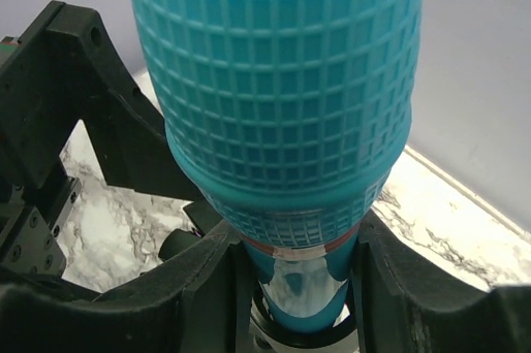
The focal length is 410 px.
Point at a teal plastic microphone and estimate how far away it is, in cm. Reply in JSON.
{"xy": [273, 68], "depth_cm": 5.4}
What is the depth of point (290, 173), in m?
0.067
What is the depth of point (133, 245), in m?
0.482
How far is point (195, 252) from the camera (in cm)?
9.8
